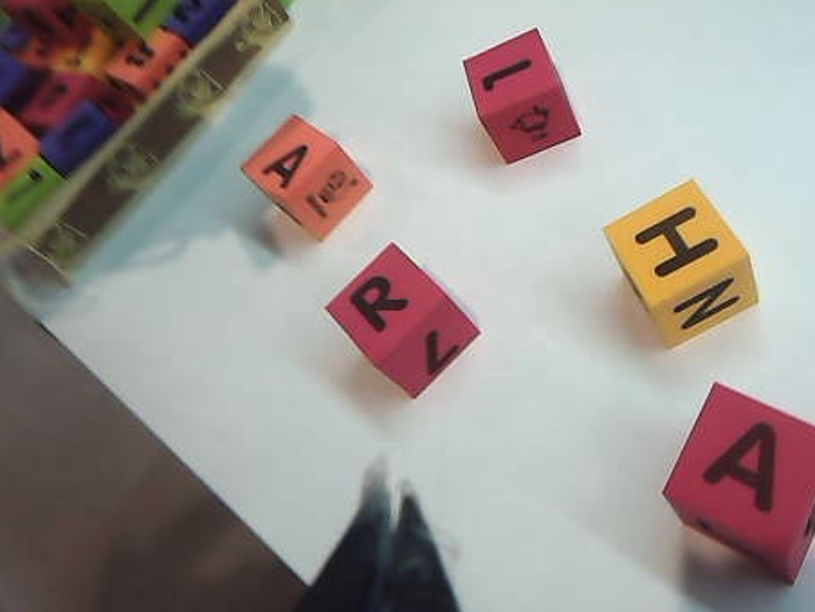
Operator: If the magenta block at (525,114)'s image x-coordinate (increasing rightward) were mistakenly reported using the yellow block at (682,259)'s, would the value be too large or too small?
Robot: too large
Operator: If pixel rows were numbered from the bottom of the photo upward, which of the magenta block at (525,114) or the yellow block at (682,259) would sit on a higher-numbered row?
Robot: the magenta block
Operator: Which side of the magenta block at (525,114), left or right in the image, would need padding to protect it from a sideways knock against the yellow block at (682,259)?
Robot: right
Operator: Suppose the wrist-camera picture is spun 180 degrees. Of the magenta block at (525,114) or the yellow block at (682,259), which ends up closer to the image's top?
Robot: the yellow block
